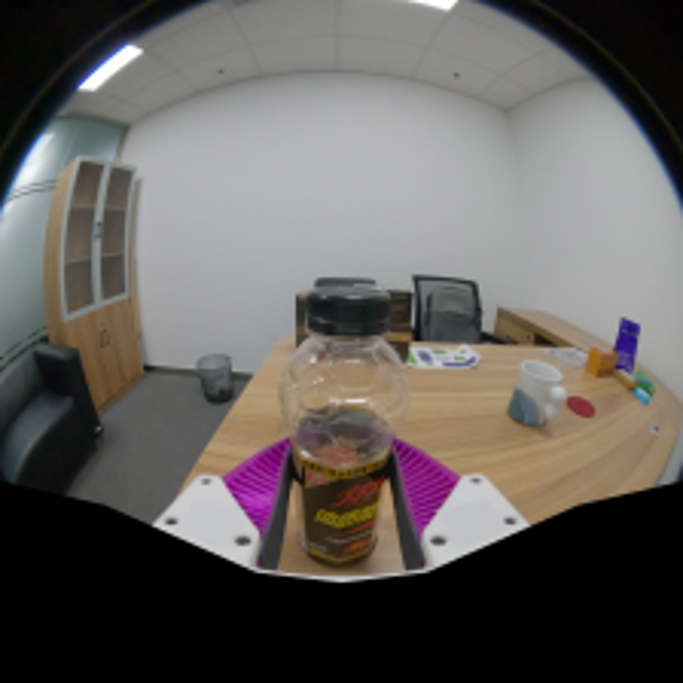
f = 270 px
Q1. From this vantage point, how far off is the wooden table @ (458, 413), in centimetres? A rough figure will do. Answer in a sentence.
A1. Along the camera's viewing axis, the wooden table @ (458, 413) is 42 centimetres out.

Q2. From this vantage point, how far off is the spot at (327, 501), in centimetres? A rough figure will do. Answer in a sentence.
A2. Along the camera's viewing axis, the spot at (327, 501) is 14 centimetres out.

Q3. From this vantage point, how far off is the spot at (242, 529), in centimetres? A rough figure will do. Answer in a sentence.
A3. Along the camera's viewing axis, the spot at (242, 529) is 6 centimetres out.

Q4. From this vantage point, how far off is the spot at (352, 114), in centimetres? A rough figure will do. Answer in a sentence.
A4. Along the camera's viewing axis, the spot at (352, 114) is 142 centimetres out.

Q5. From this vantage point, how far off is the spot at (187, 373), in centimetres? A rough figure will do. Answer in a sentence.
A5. Along the camera's viewing axis, the spot at (187, 373) is 206 centimetres out.

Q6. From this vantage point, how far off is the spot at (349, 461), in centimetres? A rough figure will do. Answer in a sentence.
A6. Along the camera's viewing axis, the spot at (349, 461) is 12 centimetres out.

